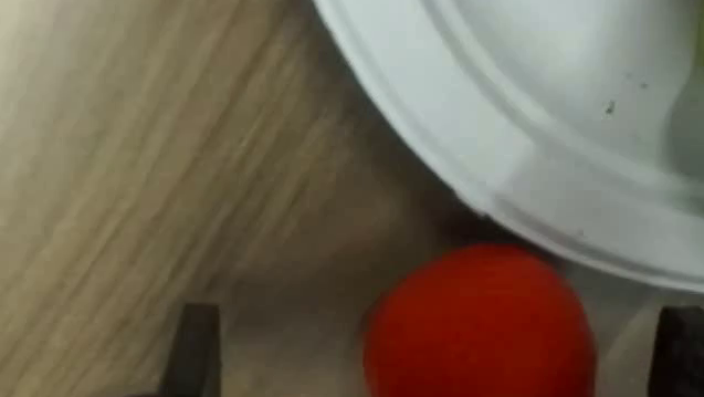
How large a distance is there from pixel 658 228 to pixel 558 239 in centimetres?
2.0

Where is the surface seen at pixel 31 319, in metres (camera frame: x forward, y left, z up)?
(0.168, 0.068, -0.026)

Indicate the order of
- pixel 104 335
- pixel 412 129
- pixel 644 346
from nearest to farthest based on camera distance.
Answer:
pixel 412 129
pixel 104 335
pixel 644 346

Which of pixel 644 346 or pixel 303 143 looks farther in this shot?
pixel 644 346

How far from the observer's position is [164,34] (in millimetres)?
155

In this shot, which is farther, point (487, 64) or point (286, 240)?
point (286, 240)

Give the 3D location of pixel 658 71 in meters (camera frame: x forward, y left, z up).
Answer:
(0.172, -0.062, 0.026)

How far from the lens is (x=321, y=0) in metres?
0.14

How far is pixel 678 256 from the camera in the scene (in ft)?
0.54

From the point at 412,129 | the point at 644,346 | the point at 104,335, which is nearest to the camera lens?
the point at 412,129

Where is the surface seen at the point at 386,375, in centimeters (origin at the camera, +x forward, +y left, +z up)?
(15.0, -0.6, -3.3)

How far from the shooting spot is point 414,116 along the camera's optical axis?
5.73 inches

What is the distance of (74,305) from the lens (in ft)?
0.55

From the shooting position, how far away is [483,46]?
152 millimetres

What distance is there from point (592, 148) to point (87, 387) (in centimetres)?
11.7

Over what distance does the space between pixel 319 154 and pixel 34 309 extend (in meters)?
0.07

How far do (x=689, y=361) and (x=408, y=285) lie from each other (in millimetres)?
51

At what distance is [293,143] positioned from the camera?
0.17 meters

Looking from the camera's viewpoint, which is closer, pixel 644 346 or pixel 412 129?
pixel 412 129

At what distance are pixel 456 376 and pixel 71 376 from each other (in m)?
0.09

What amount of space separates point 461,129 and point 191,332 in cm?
6.0

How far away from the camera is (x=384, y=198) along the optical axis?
6.80 inches

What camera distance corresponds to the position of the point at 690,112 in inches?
6.83
